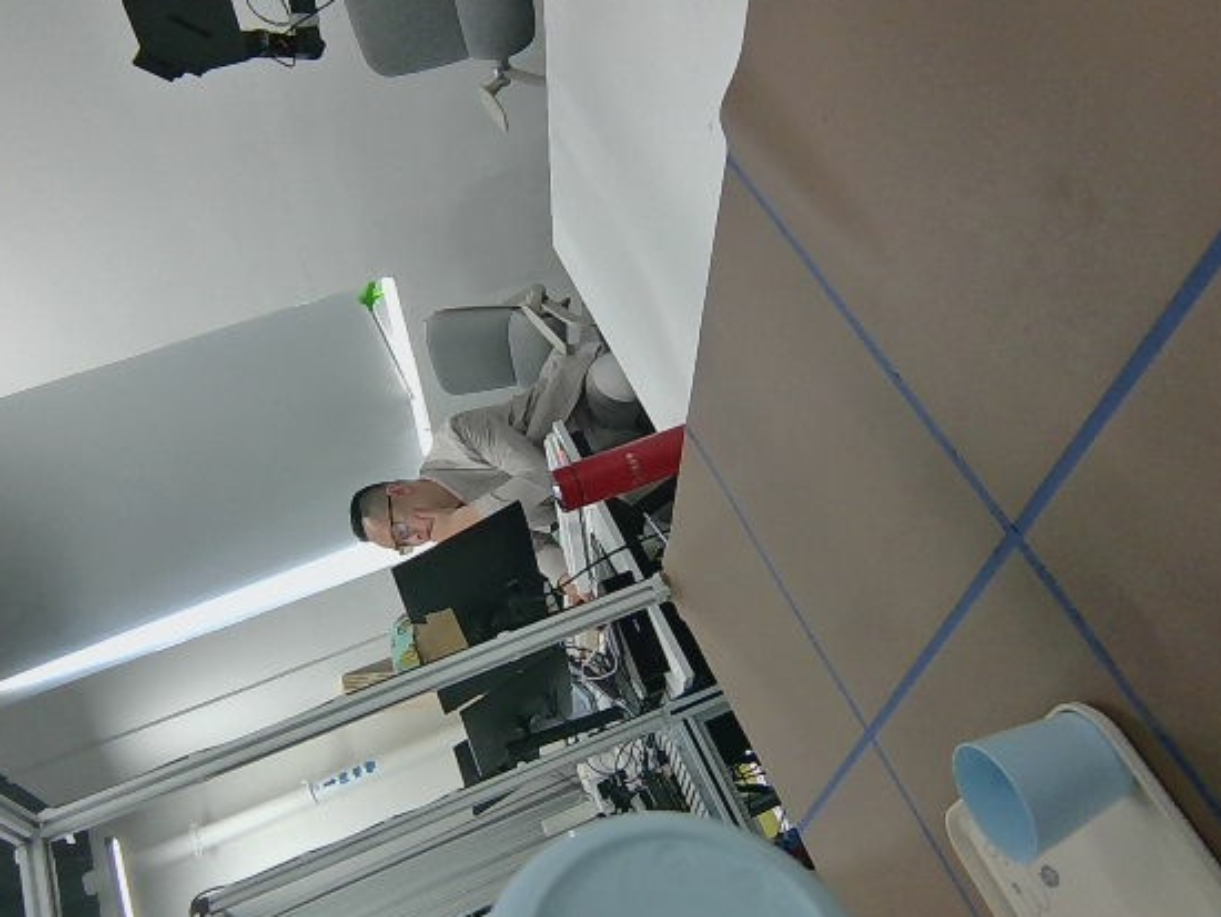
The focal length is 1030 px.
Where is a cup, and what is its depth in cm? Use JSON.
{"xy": [1031, 780], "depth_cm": 61.3}
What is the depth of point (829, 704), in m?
1.08
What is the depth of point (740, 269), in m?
0.92
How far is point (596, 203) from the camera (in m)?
1.57
